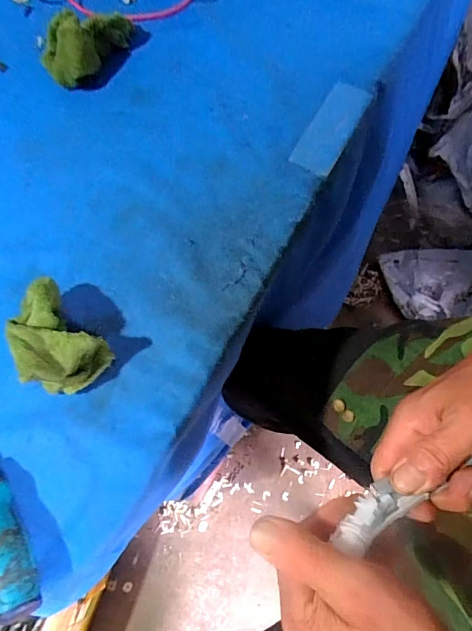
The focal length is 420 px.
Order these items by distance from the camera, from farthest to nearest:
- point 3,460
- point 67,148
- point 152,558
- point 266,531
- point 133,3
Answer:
point 152,558 > point 133,3 > point 67,148 > point 3,460 > point 266,531

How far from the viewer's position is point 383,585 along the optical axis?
0.20 metres

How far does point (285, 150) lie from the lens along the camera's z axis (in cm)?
41.5

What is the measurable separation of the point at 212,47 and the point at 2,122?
9.17 inches

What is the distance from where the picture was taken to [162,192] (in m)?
0.42

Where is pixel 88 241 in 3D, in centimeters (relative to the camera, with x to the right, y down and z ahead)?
(-13.0, -6.3, 39.9)

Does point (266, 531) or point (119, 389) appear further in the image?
point (119, 389)

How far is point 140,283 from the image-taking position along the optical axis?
0.37 metres

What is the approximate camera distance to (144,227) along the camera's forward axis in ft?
1.32

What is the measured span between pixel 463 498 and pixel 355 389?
21.8 cm

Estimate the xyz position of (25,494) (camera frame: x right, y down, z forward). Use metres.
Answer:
(-0.150, 0.130, 0.303)

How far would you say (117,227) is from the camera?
405 mm

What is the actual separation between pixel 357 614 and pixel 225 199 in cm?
33.8

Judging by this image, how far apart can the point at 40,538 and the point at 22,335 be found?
142mm

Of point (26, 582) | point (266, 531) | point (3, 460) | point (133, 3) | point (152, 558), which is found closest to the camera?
point (266, 531)

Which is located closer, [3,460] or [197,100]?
[3,460]

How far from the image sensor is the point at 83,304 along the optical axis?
36.9 cm

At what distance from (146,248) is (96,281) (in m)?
0.05

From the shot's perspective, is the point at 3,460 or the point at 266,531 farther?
the point at 3,460

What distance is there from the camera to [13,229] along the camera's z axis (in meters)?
0.42

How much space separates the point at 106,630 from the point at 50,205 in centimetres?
80.8

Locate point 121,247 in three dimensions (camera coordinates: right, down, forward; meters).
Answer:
(-0.100, -0.058, 0.393)

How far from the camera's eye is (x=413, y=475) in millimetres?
240
